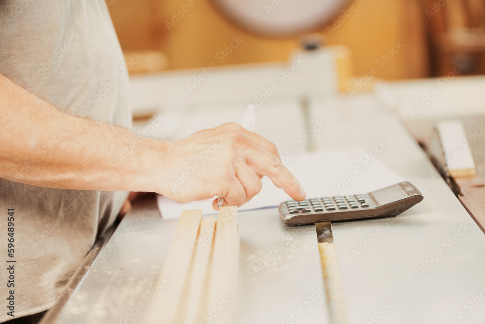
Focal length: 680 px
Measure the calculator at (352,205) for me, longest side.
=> 131mm
